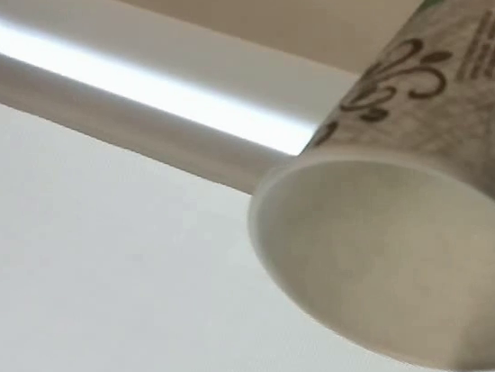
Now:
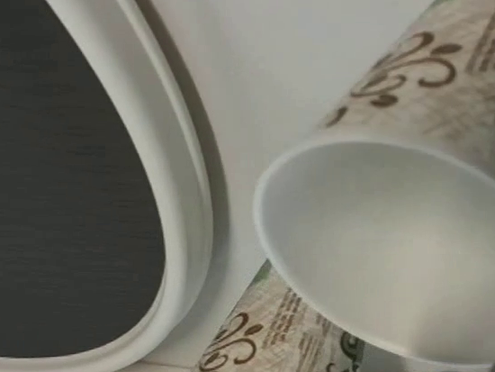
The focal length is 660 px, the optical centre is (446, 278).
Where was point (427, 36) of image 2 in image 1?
moved
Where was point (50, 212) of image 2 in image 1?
out of view
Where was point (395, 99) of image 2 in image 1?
moved
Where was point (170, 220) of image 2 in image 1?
out of view
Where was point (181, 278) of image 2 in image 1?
out of view
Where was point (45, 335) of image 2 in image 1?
out of view
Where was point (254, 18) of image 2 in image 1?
out of view
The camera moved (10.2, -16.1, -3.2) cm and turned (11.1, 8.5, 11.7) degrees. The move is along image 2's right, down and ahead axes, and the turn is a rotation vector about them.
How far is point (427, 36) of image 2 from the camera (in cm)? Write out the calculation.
Same point in image 1: it moved, so can't triangulate
Depth by eye ≈ 18.0 cm
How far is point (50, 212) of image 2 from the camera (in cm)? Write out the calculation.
Same point in image 1: out of view, so can't triangulate
Depth by eye ≈ 32.6 cm
